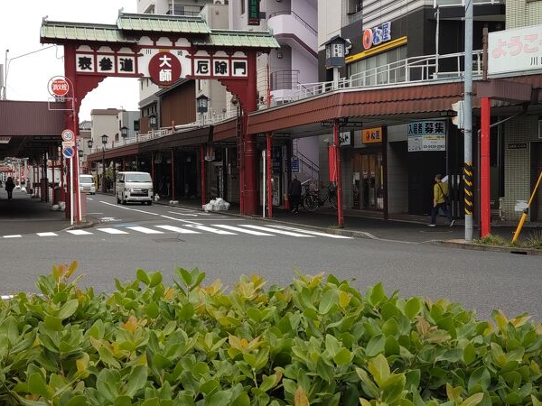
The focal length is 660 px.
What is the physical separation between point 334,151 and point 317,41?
55.4ft

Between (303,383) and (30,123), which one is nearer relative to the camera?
(303,383)

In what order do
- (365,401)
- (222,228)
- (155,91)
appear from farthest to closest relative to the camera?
(155,91) → (222,228) → (365,401)

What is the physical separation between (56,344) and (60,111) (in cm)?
2842

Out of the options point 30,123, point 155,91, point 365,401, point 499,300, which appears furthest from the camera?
point 155,91

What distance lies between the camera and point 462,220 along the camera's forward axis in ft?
83.6

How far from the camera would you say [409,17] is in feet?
89.5

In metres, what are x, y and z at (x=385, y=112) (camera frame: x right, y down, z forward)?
(3.71, -2.95, 21.61)

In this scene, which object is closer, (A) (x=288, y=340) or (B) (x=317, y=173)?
(A) (x=288, y=340)

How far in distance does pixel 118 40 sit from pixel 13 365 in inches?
1100

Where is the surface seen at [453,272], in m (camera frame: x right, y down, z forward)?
(3.30, 1.25, 12.01)

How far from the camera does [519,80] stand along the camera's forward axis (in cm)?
1833

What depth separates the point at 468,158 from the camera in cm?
1780

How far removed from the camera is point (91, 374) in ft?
7.63

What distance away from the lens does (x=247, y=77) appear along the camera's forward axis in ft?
103

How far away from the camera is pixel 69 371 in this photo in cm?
242

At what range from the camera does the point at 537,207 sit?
23.4 meters

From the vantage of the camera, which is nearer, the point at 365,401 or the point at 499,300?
the point at 365,401

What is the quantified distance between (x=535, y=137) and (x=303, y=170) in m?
17.4

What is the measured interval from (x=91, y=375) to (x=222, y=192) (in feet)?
148

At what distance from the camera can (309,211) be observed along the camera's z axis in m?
33.9

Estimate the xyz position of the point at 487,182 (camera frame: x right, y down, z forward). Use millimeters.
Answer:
(5689, -535, 17492)

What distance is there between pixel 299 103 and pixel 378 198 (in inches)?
328
